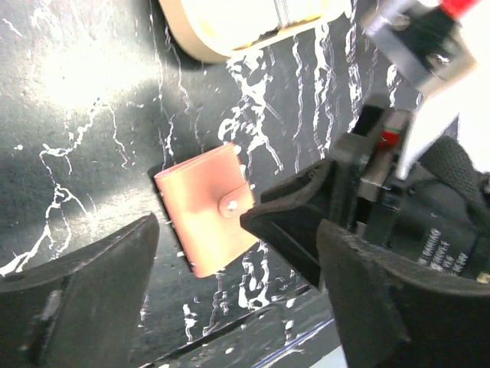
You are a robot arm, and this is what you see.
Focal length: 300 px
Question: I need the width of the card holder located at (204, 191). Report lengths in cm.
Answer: Side to side, the width of the card holder located at (204, 191) is about 7.8 cm.

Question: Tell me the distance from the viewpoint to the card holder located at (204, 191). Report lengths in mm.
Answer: The depth of the card holder located at (204, 191) is 260 mm.

